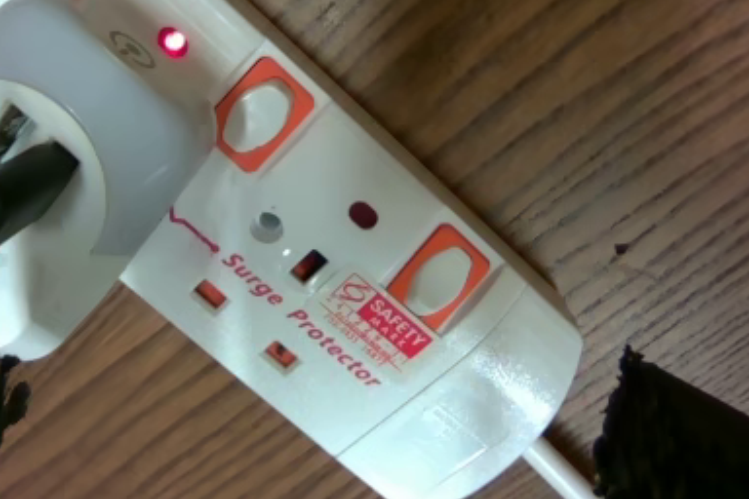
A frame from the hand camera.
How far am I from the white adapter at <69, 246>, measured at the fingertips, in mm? about 47 millimetres
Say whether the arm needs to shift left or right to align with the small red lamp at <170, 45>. left
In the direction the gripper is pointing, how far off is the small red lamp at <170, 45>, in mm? about 55 millimetres
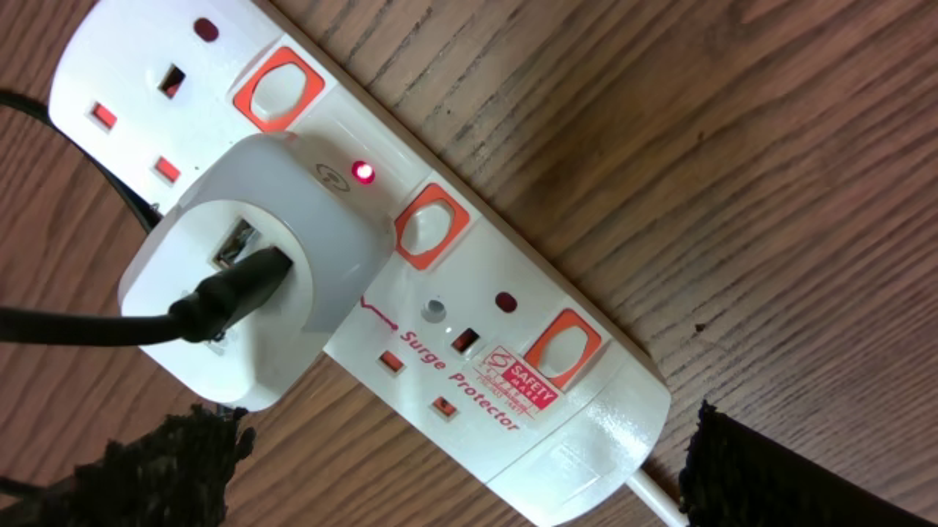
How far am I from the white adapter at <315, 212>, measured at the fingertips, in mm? about 55 millimetres
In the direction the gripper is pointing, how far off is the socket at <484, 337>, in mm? about 46 millimetres
